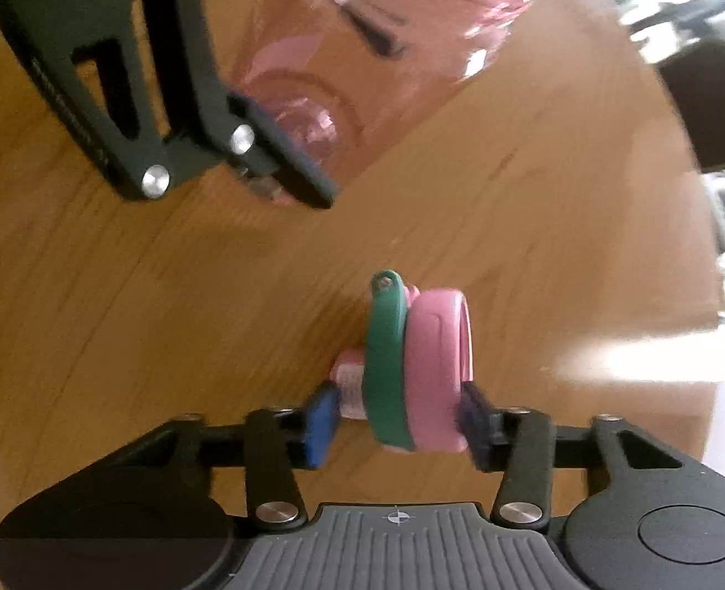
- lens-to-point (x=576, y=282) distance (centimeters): 23.8
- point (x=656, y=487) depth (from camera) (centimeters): 5.5
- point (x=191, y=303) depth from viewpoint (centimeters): 13.7
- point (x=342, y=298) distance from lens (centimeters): 16.5
